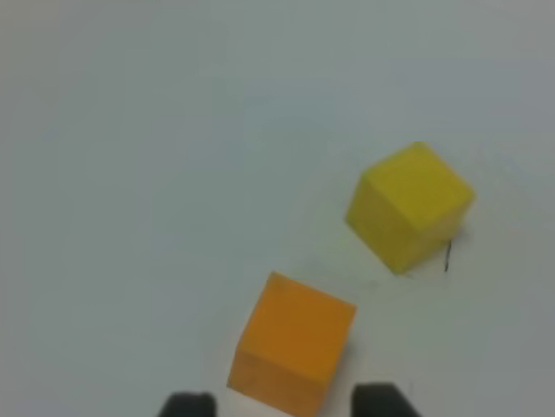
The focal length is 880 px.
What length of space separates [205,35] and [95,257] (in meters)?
0.171

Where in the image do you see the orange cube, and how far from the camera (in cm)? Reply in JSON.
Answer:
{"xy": [293, 341], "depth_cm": 36.1}

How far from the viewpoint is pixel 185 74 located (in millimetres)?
498

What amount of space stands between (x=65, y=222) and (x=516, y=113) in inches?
10.65

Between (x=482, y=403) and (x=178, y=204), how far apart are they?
17.3cm

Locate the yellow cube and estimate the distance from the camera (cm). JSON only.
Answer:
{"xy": [407, 205], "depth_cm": 41.3}

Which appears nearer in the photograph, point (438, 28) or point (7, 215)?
point (7, 215)

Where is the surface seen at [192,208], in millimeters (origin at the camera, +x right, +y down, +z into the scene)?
(-43, 0, 442)

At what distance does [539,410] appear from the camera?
15.97 inches

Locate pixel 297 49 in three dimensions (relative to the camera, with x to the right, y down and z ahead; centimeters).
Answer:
(1.2, -9.5, 52.7)

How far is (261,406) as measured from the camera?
15.06 inches

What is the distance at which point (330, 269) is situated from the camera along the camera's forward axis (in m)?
0.434

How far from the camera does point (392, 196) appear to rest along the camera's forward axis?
0.415 metres

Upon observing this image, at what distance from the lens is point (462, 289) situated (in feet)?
1.442

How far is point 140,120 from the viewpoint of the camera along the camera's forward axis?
0.472m

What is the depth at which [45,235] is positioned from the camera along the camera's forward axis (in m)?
0.417

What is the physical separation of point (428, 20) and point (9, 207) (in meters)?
0.291

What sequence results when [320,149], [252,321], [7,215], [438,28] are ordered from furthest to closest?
[438,28]
[320,149]
[7,215]
[252,321]

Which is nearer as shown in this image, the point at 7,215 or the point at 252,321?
the point at 252,321
